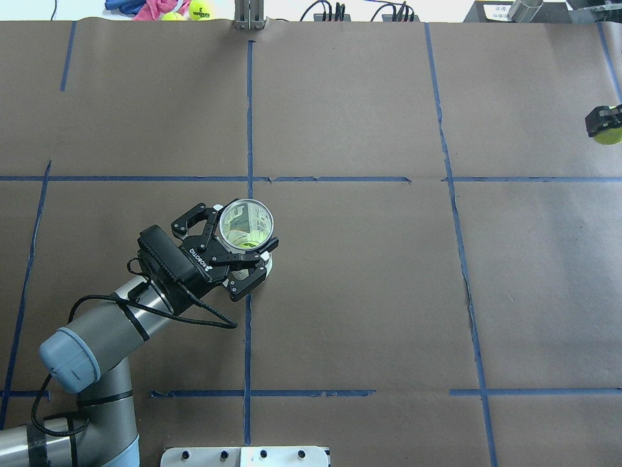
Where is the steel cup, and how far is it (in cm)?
(521, 11), 107.8 cm
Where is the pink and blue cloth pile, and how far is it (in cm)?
(141, 10), 115.9 cm
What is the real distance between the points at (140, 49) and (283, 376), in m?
0.765
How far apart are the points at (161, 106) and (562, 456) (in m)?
0.964
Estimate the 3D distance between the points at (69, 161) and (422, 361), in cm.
76.6
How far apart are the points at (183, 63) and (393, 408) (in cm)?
80.7
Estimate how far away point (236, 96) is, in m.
0.971
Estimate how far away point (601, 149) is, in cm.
92.7
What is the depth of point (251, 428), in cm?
73.7
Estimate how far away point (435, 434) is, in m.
0.737
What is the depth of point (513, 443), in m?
0.733
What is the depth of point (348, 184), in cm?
89.6
